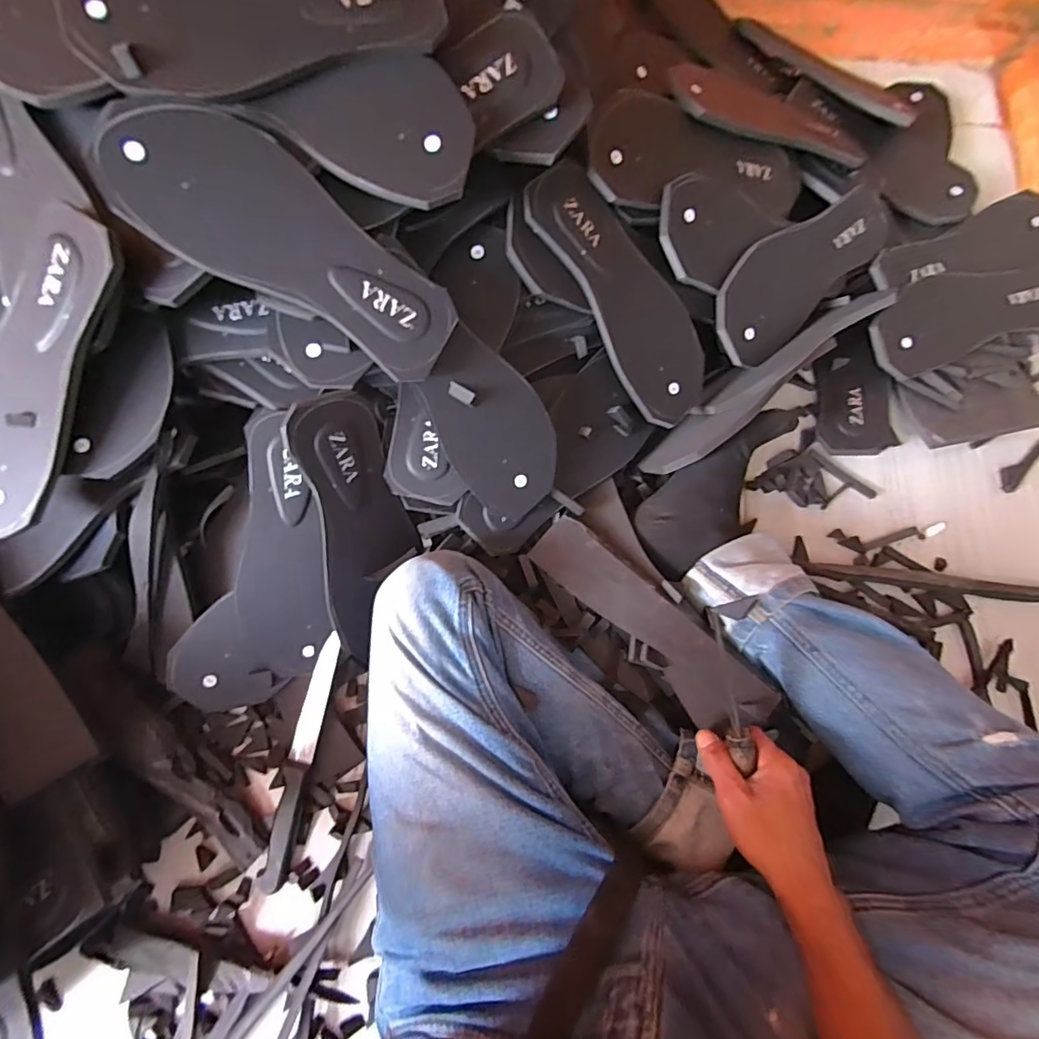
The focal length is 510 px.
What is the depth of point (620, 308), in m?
0.482
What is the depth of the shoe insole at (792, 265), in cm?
56.1
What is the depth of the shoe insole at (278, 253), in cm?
38.3
